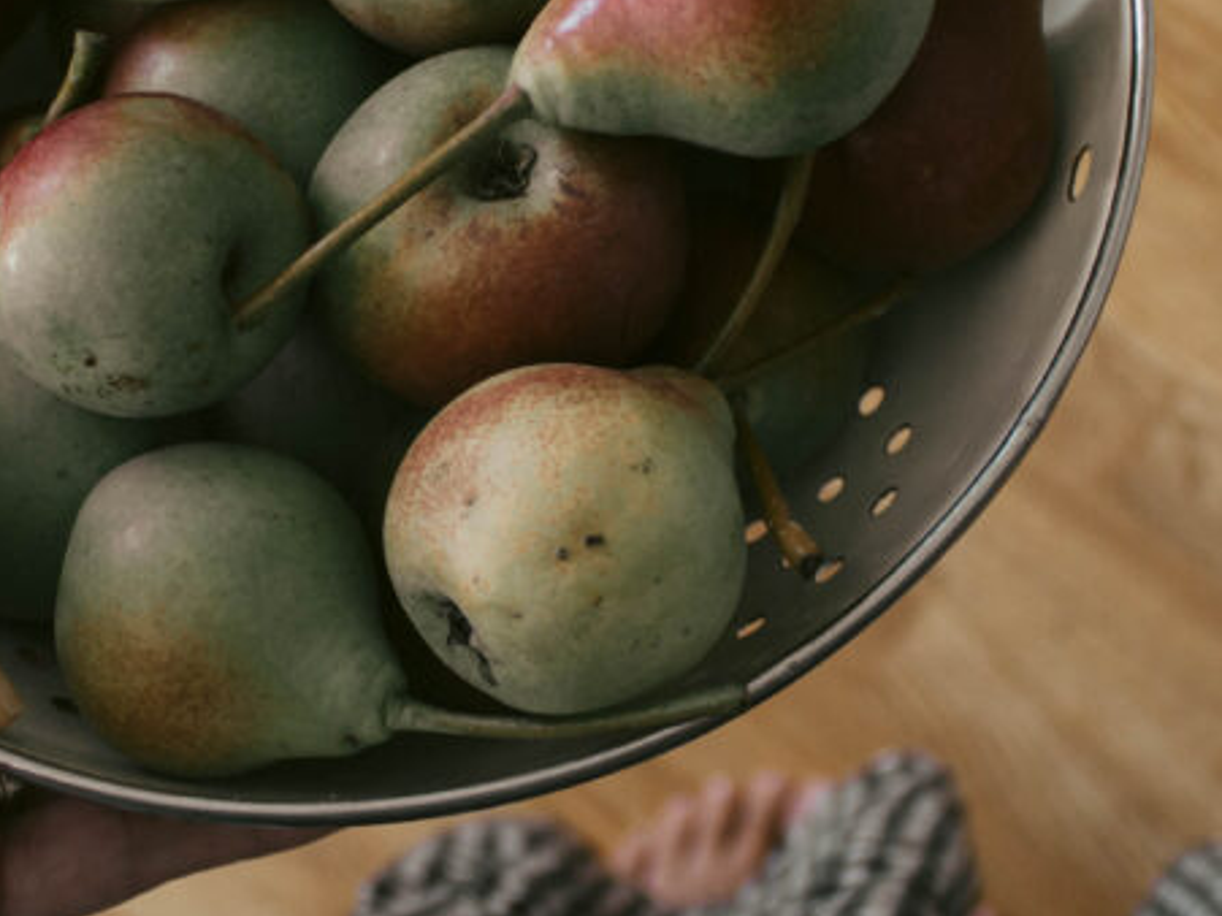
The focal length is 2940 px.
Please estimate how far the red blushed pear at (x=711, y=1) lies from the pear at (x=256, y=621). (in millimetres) About 127 mm.
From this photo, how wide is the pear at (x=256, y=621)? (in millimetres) Somewhere near 54 mm.
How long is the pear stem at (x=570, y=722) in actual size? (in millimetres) Roughly 57 mm at its longest.
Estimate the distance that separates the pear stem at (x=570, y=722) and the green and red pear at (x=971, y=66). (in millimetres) Looks like 132 mm.
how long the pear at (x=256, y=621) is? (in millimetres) close to 116 mm
